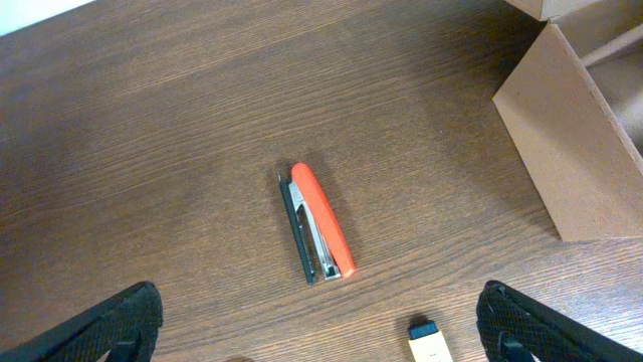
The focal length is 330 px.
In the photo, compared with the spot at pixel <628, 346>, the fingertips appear higher.
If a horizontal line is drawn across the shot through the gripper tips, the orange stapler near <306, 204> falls above it.
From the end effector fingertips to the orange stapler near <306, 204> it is 7 in.
